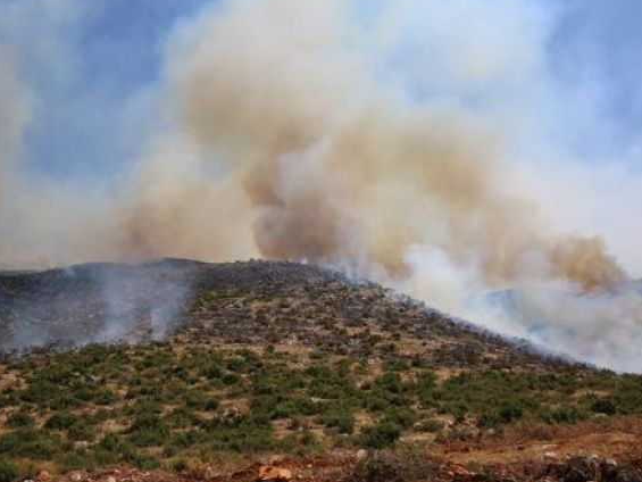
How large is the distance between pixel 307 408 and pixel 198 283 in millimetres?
31037

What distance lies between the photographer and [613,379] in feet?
99.4

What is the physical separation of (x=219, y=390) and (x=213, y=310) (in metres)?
17.8

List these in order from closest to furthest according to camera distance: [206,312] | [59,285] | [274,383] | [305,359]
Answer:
[274,383] < [305,359] < [206,312] < [59,285]

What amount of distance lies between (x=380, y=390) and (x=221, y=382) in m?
7.54

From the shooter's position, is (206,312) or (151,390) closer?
(151,390)

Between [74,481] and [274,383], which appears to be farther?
[274,383]

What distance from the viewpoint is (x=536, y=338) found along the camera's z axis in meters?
46.6

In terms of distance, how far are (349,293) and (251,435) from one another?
2803 cm

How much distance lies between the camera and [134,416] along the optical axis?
75.9 feet

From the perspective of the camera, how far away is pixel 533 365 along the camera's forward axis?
34579 millimetres

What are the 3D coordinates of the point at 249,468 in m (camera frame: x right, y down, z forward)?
(-1.50, 4.75, 12.64)

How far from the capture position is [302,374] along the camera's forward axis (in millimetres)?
29636

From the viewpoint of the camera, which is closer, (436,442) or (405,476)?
(405,476)

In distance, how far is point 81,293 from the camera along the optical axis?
51.6m

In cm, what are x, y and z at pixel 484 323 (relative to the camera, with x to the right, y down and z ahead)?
(1288, 650, 4807)

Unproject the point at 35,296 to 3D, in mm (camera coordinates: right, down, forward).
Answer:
(-24587, 4769, 51257)

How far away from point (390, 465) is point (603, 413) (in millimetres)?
15334

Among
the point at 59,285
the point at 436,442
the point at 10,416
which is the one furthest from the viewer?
the point at 59,285

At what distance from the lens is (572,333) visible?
47574 mm

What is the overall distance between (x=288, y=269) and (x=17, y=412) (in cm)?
3197

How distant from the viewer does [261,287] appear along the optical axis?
4933 centimetres

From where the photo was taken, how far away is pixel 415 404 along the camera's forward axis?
24.4 m
